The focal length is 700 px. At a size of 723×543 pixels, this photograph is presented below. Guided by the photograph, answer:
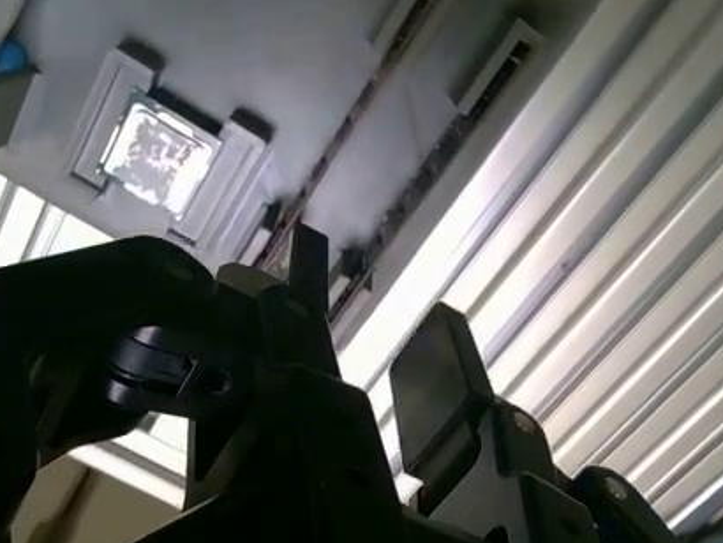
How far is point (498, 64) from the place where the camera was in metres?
0.247

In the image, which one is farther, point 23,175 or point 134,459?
point 134,459

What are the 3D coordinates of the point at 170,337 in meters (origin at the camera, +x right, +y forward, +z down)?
(-0.026, 0.095, 0.009)

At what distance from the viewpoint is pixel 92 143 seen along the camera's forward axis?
266 mm

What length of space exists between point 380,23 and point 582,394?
0.189 m

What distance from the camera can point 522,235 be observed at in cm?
29.5

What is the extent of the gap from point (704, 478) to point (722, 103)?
18.5 centimetres

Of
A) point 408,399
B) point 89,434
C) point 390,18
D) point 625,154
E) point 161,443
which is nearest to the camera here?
point 89,434

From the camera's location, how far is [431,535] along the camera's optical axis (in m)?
0.084

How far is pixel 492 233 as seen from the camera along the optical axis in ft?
0.969

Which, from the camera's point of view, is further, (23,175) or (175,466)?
(175,466)

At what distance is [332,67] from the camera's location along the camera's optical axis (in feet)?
0.860

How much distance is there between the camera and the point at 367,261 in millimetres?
289

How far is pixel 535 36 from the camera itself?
238 millimetres

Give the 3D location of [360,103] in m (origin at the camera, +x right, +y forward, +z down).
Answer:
(0.000, 0.267, -0.063)

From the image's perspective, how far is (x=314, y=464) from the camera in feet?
0.255

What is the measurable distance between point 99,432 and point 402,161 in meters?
0.200

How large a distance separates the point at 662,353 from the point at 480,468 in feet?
0.779

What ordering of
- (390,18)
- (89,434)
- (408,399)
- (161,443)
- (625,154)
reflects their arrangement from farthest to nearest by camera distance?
1. (161,443)
2. (625,154)
3. (390,18)
4. (408,399)
5. (89,434)

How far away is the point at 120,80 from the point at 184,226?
0.059 m

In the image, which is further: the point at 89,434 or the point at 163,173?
the point at 163,173

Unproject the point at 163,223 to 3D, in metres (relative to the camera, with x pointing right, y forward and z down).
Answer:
(-0.080, 0.282, -0.019)

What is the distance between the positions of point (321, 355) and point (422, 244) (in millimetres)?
193
